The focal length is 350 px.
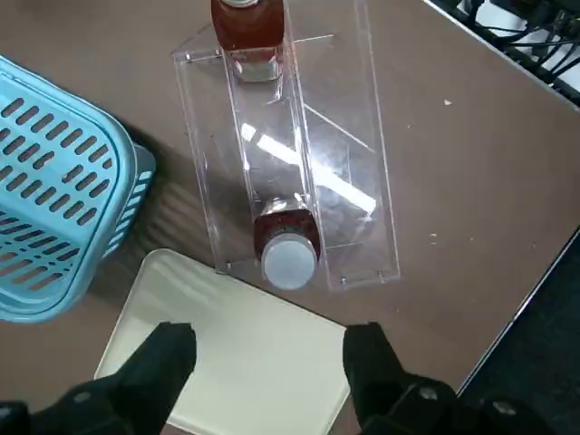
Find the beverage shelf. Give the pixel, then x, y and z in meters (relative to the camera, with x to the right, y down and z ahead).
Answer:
(213, 194), at (-0.117, -0.040, 0.516)

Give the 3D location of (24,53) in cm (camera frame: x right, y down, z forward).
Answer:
(-37.0, -23.2, 48.1)

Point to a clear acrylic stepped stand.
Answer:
(358,222)

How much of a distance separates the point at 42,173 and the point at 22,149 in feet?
0.134

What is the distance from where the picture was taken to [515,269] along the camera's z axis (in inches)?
21.57

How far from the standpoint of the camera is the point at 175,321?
0.539 m

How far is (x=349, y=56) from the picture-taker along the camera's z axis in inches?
19.46

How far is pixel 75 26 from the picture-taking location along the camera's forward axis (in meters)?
0.478

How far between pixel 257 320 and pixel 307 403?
16.4 cm

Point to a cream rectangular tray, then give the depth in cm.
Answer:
(258, 363), 55.2 cm

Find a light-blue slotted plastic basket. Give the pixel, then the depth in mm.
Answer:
(125, 194), 343 mm

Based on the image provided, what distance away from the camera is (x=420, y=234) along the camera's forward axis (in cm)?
53.5

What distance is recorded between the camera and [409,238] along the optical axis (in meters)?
0.535

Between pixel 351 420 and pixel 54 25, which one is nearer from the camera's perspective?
pixel 54 25

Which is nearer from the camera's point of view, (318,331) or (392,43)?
(392,43)

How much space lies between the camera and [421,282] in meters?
0.546

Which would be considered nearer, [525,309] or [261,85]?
[261,85]

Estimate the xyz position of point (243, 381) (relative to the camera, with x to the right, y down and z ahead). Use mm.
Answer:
(-79, 256, 556)

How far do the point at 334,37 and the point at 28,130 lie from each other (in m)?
0.453

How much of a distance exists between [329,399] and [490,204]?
1.307 feet

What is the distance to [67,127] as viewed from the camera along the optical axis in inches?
19.46
